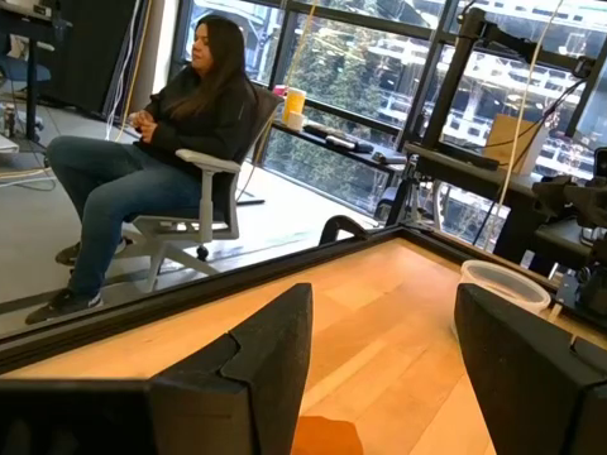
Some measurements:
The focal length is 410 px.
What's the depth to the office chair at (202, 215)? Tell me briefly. Its depth is about 1.7 m.
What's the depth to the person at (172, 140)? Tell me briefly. Its depth is about 1.7 m.
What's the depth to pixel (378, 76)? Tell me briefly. Its depth is about 3.4 m.
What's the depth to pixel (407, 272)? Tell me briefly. Its depth is about 0.6 m.
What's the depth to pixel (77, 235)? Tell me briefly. Its depth is about 2.2 m.
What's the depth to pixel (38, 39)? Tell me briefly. Its depth is about 2.6 m.
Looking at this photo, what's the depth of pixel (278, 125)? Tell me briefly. Looks like 2.3 m.
